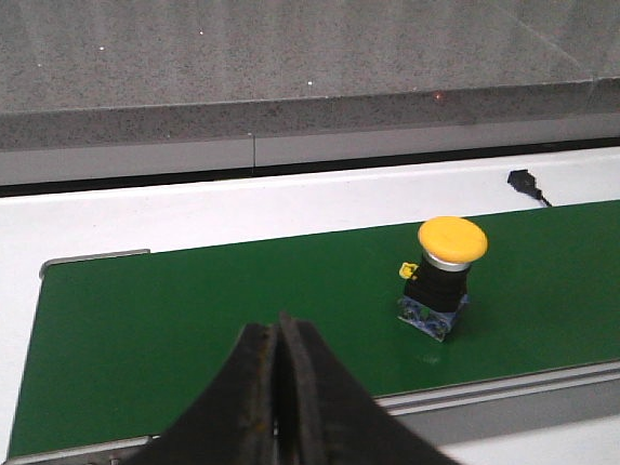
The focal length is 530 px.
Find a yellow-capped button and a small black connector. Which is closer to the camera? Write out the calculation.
Yellow-capped button: pixel (452, 238), depth ≈ 31.0 cm
Small black connector: pixel (519, 178), depth ≈ 58.1 cm
Comparison: 31.0 < 58.1
Closer: yellow-capped button
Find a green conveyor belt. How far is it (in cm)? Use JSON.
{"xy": [135, 332], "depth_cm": 35.0}
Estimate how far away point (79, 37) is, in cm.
64.7
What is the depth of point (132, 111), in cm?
52.4
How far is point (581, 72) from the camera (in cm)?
58.8
